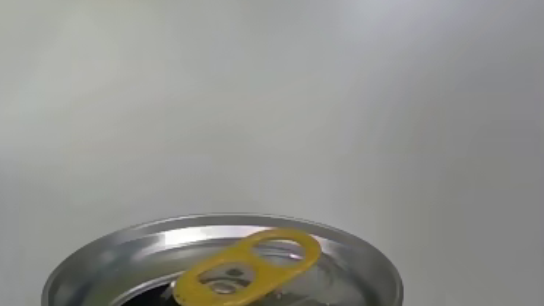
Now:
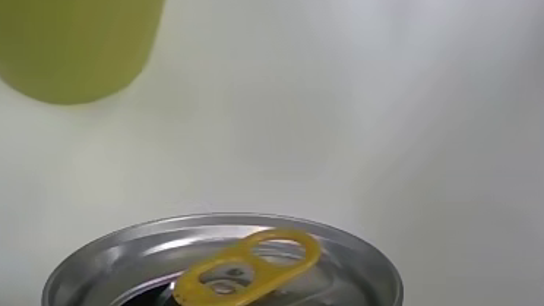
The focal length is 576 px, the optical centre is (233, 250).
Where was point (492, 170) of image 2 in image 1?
[521, 8]
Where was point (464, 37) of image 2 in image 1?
out of view
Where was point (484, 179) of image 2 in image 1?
[514, 17]
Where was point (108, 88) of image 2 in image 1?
out of view
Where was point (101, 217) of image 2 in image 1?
[93, 73]
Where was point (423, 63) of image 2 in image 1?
out of view
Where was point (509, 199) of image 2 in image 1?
out of view
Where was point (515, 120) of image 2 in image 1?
out of view
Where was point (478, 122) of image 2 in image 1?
out of view
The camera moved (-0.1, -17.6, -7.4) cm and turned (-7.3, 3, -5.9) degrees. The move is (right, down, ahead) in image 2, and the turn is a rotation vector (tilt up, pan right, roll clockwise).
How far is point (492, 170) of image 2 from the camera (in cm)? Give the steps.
Same point in image 1: (521, 8)
Lens distortion: small
With the camera's turn undone = (521, 8) rotated by (7.3, -3, 5.9) degrees = (528, -44)
Parallax in y = -44 − 170 = -214 px
Pixels from centre = -44 − 250 = -294 px
Depth = (focal length × move down − pixels from centre × move ahead) / parallax = (576 × (-17.6) − (-294) × (-7.4)) / (-214) = (-10137.6 − 2175.6) / (-214) = -12313.2 / (-214) = 57.5 cm
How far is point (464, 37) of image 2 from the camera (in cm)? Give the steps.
Same point in image 1: out of view, so can't triangulate
Depth by eye ≈ 59.9 cm
